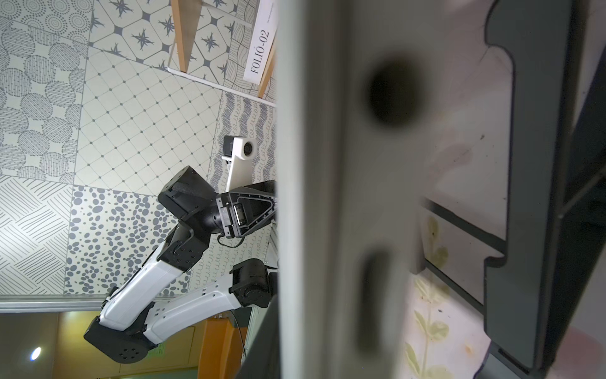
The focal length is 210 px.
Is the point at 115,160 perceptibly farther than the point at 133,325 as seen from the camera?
Yes

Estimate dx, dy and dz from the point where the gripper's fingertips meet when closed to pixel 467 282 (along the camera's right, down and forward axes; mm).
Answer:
(155, 34, 101)

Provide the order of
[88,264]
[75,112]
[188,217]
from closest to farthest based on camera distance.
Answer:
[188,217] < [75,112] < [88,264]

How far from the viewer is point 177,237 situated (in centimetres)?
37.6

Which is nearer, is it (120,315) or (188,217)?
(188,217)

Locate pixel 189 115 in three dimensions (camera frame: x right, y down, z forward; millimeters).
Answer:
(-345, -204, 659)

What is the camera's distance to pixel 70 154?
1.900 feet

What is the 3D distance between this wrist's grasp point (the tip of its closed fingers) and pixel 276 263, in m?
0.639

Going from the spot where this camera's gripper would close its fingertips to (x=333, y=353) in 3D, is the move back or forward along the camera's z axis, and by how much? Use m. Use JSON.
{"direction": "back", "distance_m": 0.046}

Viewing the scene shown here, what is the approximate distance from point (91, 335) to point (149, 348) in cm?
11.1

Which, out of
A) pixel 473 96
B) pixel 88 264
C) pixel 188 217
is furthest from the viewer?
pixel 88 264

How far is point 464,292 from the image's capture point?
19.8 cm

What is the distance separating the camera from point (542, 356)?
133 mm

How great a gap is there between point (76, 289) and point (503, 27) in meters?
1.016

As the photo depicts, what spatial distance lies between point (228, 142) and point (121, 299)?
1.208ft

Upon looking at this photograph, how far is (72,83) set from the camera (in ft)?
1.823

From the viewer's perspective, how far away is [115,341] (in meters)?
0.433

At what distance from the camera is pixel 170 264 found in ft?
1.279

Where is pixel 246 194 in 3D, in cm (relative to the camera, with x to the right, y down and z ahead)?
(-7.6, 1.2, 30.0)

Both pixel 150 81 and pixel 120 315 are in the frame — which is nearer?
pixel 120 315

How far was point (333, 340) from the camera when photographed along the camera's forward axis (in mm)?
48

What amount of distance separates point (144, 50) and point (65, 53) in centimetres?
17.7

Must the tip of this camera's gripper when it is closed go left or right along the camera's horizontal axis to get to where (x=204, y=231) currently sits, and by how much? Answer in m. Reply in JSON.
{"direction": "left", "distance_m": 0.176}

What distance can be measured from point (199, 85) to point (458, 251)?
735 millimetres

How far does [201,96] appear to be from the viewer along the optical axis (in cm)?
66.3

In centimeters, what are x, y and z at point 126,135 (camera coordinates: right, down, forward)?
(-50.4, -13.4, 61.4)

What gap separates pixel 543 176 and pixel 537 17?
61mm
